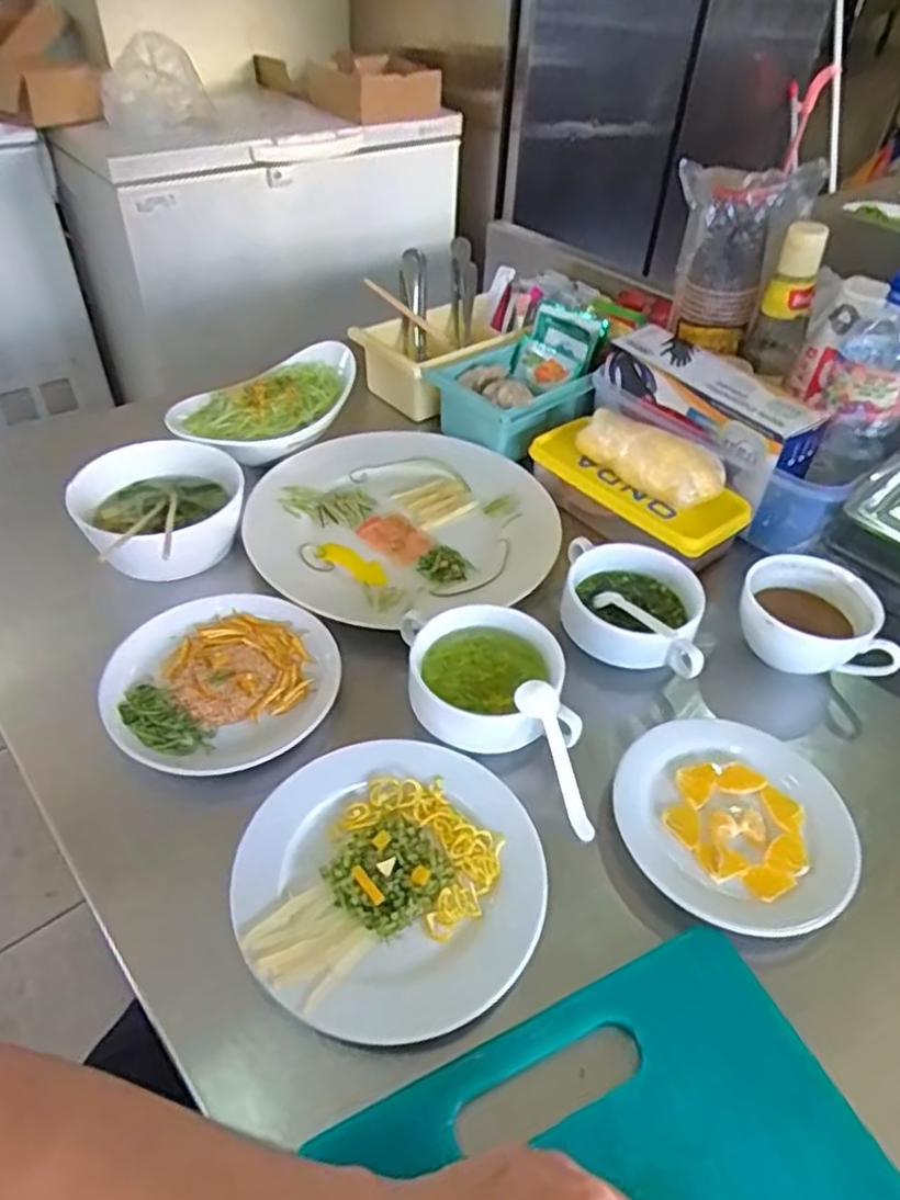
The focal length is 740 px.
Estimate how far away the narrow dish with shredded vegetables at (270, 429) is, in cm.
72.6
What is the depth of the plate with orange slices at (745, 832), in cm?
46.3
